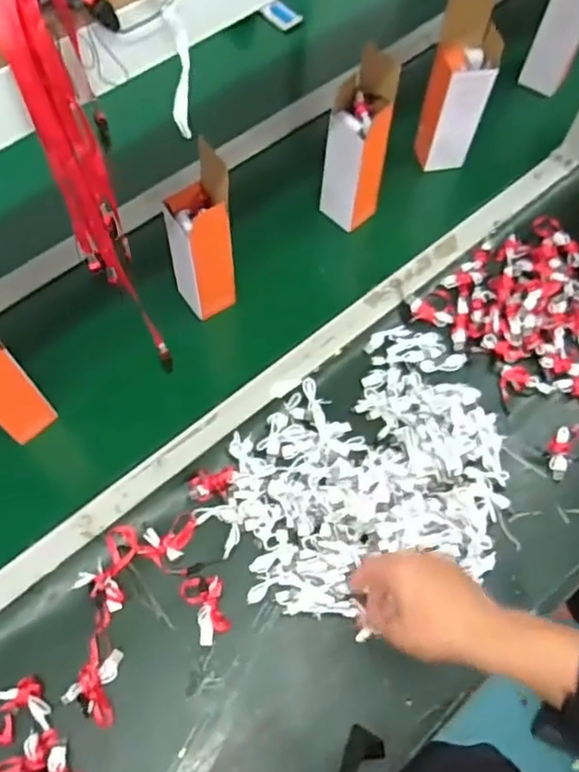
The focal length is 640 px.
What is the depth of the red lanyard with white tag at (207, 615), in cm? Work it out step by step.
Opposite edges: (186, 578), (212, 645)
Physical size ≈ 8.0 cm
Size in pixels = √((212 - 186)² + (645 - 578)²) = 72 px
Distance from the camera = focal length × physical size / size in pixels = 640 × 8.0 / 72 = 71.1 cm
